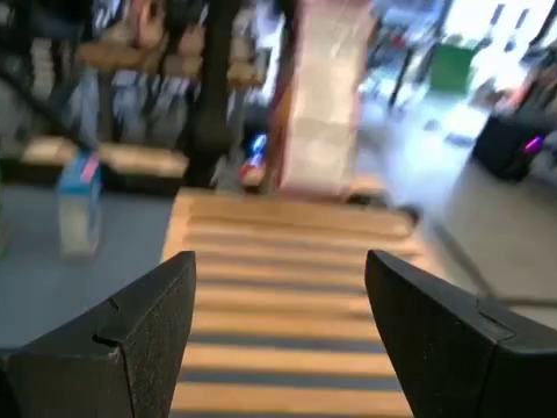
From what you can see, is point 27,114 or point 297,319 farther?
point 27,114

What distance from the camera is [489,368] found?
6.3cm

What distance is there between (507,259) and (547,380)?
2802mm

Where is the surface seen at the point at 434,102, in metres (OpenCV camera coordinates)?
(1.786, -1.222, 4.486)

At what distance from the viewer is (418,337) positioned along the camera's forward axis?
8.2 centimetres

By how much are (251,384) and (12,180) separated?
665 millimetres

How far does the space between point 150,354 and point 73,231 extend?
1.624 ft

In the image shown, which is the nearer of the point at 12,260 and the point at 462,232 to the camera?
the point at 12,260

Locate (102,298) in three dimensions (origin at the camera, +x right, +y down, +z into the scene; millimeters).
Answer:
(-232, 119, 484)

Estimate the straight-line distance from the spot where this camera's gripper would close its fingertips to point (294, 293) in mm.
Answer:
222

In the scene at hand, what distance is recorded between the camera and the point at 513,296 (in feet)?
6.968

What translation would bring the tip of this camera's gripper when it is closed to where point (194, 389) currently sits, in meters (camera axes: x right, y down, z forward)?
(-0.055, 0.093, 0.120)

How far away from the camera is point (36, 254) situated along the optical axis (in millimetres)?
528

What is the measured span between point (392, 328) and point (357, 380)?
19.0 cm

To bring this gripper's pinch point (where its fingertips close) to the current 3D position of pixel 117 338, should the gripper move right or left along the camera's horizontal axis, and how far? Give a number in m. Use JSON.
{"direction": "left", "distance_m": 0.029}

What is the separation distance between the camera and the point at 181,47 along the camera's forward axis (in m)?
1.681

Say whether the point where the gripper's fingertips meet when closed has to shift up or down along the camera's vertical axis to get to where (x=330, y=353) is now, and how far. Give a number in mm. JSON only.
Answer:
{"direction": "down", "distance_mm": 85}

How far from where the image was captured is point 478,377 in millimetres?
65

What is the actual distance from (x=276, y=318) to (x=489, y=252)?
2583 mm

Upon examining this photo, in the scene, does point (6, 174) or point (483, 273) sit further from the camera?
point (483, 273)

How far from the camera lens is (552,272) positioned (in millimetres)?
2422

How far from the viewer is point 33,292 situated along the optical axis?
469mm

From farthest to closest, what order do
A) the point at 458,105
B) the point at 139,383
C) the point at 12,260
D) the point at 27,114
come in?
the point at 458,105 → the point at 27,114 → the point at 12,260 → the point at 139,383

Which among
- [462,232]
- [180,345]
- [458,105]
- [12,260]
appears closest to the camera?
[180,345]

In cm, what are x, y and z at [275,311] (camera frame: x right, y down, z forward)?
(-0.3, 8.1, 30.1)

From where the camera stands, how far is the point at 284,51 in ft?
0.855
